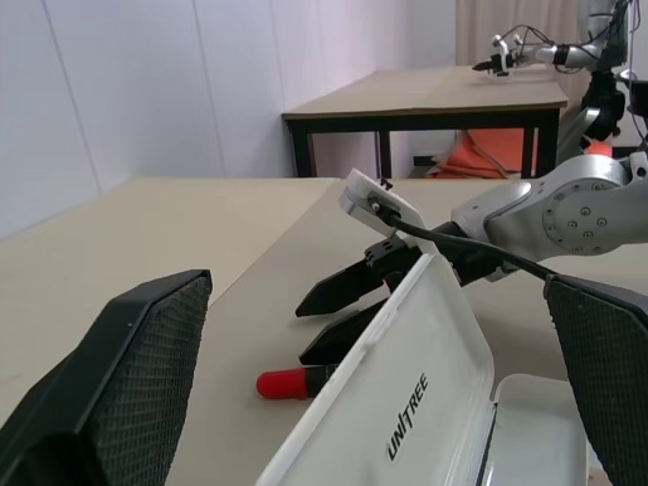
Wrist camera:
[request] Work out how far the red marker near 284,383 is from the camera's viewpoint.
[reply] 324 mm
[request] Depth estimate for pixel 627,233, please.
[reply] 297 mm
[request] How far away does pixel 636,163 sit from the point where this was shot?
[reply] 294 mm
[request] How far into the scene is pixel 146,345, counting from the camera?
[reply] 73 mm
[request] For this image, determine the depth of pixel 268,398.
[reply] 329 mm
